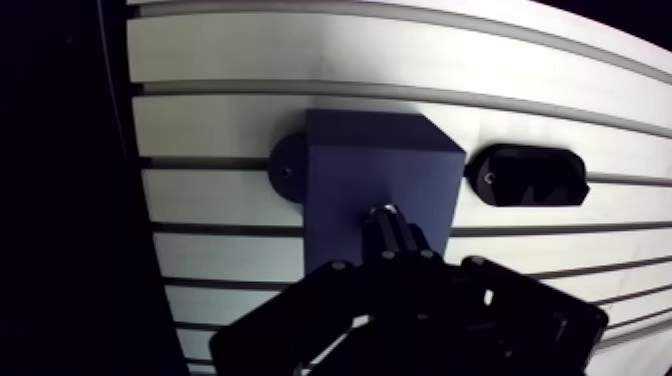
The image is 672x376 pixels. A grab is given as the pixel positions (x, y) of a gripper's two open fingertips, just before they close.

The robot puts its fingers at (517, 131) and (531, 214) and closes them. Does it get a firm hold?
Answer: Yes

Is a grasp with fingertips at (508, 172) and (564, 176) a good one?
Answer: No

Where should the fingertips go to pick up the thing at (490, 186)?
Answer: [[535, 133], [539, 210]]

